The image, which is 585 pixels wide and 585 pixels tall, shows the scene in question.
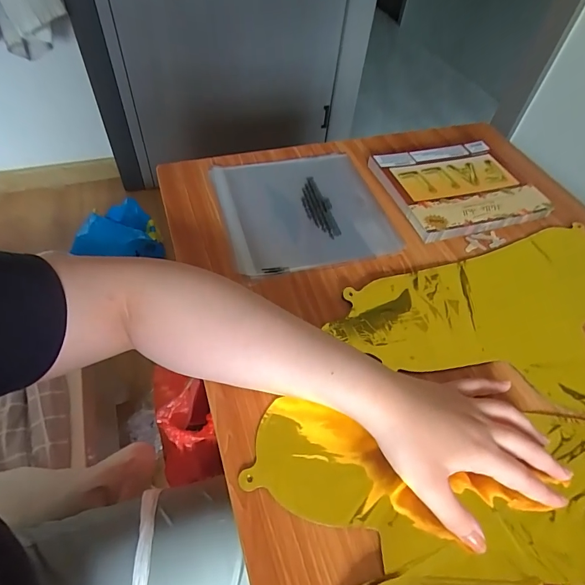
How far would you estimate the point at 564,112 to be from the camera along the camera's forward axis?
74.8 cm

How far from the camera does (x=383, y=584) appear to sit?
0.859ft

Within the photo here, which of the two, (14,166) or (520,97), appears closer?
(520,97)

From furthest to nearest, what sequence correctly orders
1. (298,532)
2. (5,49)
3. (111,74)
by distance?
(111,74)
(5,49)
(298,532)

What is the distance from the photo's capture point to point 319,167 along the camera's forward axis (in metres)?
0.546

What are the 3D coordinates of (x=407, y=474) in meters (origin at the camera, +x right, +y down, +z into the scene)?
(0.082, 0.130, 0.279)

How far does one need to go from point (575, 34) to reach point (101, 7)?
1.348 m

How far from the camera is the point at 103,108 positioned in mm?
1408

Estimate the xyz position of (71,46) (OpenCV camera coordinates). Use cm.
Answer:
(-67.1, -74.9, 118.9)

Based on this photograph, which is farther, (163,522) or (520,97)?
(520,97)

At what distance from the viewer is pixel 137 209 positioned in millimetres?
1295

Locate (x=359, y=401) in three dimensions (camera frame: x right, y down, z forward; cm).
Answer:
(5.0, 8.1, 29.1)

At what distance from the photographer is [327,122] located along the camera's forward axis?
1.663 m

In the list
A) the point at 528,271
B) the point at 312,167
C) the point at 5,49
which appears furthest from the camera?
the point at 5,49

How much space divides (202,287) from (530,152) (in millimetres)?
810

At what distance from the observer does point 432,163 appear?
545 mm

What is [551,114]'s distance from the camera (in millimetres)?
756

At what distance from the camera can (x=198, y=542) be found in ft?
1.513

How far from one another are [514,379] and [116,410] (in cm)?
100.4

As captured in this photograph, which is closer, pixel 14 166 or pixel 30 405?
pixel 30 405

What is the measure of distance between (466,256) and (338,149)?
0.785 ft

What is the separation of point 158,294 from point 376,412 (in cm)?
20.0

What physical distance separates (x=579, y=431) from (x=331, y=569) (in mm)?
244
